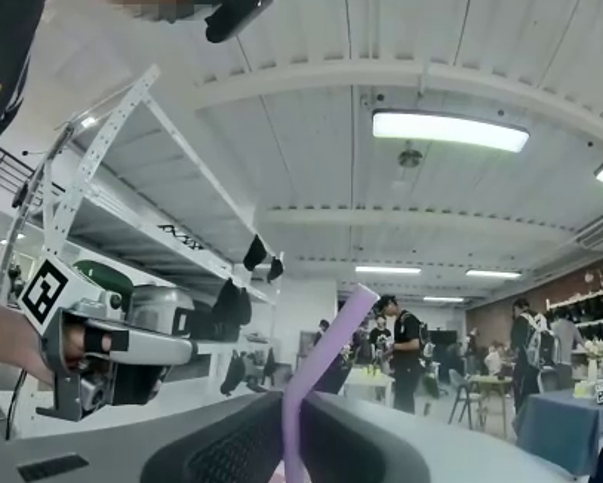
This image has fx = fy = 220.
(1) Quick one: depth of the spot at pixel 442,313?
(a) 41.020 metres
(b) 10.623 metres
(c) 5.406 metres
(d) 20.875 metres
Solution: (c) 5.406 metres
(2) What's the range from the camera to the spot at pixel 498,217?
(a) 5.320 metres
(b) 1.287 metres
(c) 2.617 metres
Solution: (c) 2.617 metres
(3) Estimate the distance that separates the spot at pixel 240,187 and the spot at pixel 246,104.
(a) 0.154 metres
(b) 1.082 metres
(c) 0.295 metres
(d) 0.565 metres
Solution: (b) 1.082 metres
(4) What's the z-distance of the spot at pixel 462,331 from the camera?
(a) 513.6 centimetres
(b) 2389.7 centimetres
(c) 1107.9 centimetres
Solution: (a) 513.6 centimetres
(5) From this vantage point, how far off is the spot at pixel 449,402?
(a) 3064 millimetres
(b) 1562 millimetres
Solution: (a) 3064 millimetres
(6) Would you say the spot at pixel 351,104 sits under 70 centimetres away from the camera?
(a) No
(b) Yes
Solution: (a) No
